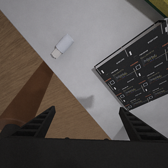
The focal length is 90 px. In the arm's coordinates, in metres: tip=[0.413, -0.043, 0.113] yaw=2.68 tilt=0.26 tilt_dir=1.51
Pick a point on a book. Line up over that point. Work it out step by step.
Book: at (139, 67)
Where the gripper would land: (83, 82)
Error right in the image: about 0.108 m
Error up in the image: about 0.038 m
Image right, in the arm's axes = (cos(yaw), sin(yaw)) = (cos(2.68), sin(2.68)) = (-0.895, 0.445)
Image up, in the arm's axes = (-sin(yaw), cos(yaw)) = (-0.445, -0.895)
Move = error right * image right + error up * image up = 0.108 * (-0.895, 0.445) + 0.038 * (-0.445, -0.895) = (-0.114, 0.014) m
Target = tip + move = (0.413, -0.043) + (-0.114, 0.014) = (0.299, -0.029) m
Length of the move = sqrt((-0.114)^2 + 0.014^2) = 0.115 m
Already lined up (within 0.02 m)? 0.115 >= 0.02, so no
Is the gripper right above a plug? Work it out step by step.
Plug: at (62, 46)
Where the gripper would land: (83, 82)
Error right in the image: about -0.032 m
Error up in the image: about 0.082 m
Image right, in the arm's axes = (cos(yaw), sin(yaw)) = (cos(2.68), sin(2.68)) = (-0.895, 0.445)
Image up, in the arm's axes = (-sin(yaw), cos(yaw)) = (-0.445, -0.895)
Move = error right * image right + error up * image up = -0.032 * (-0.895, 0.445) + 0.082 * (-0.445, -0.895) = (-0.008, -0.088) m
Target = tip + move = (0.413, -0.043) + (-0.008, -0.088) = (0.405, -0.131) m
Length of the move = sqrt((-0.008)^2 + (-0.088)^2) = 0.088 m
Lined up (within 0.02 m)? 0.088 >= 0.02, so no
